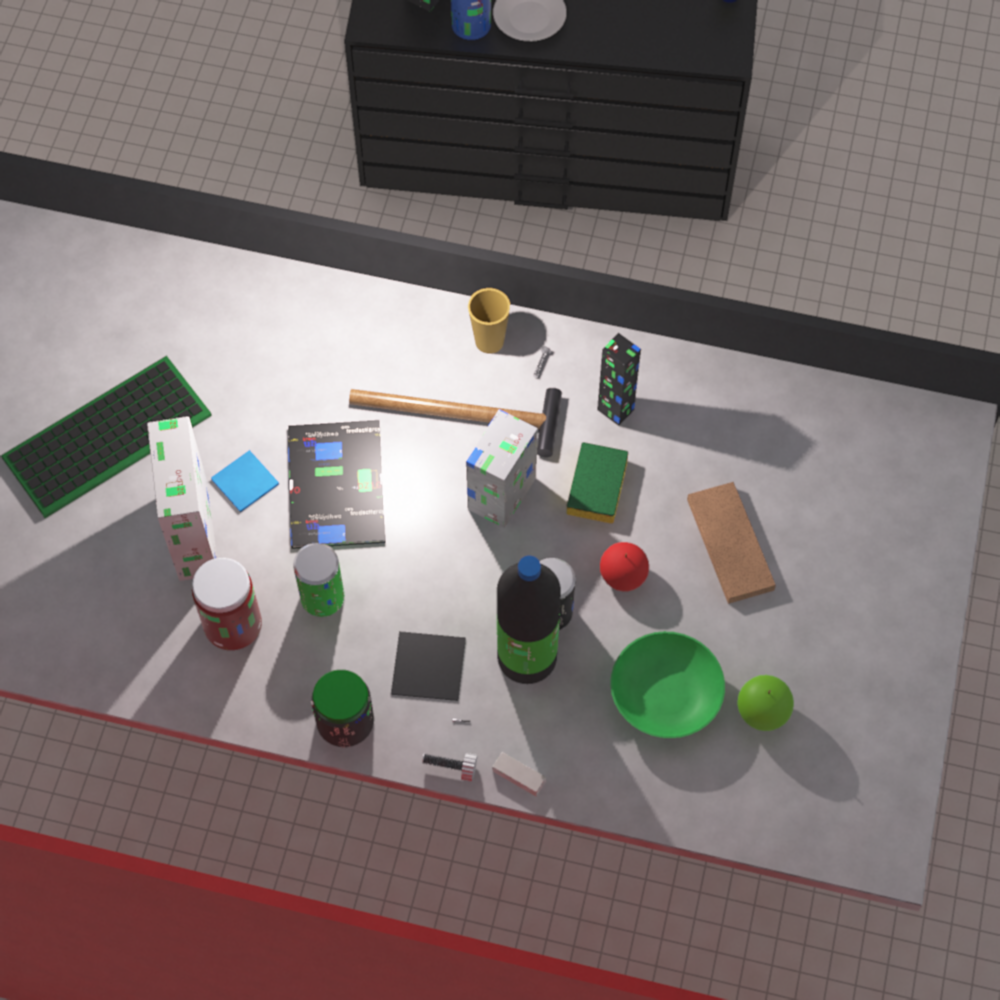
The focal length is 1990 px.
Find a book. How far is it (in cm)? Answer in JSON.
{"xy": [336, 484], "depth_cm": 303.5}
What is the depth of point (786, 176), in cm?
441.0
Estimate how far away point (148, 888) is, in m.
2.58
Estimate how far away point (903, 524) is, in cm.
301.3
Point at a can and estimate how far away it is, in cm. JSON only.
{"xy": [319, 579], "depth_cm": 283.9}
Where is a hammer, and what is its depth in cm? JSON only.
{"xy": [470, 411], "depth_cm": 307.6}
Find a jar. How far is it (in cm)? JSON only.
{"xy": [226, 604], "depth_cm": 279.2}
